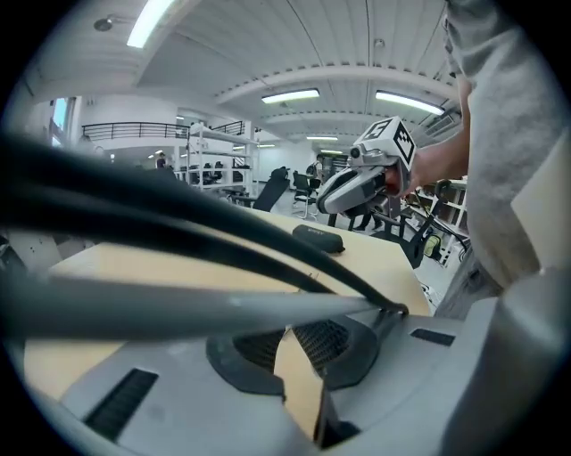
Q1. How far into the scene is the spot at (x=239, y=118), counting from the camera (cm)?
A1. ~321 cm

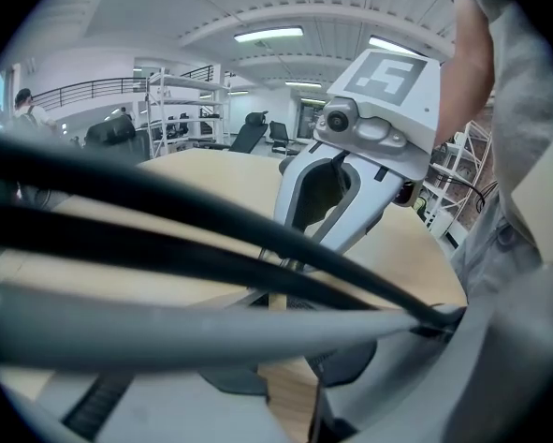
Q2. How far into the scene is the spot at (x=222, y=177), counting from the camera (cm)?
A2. ~34 cm

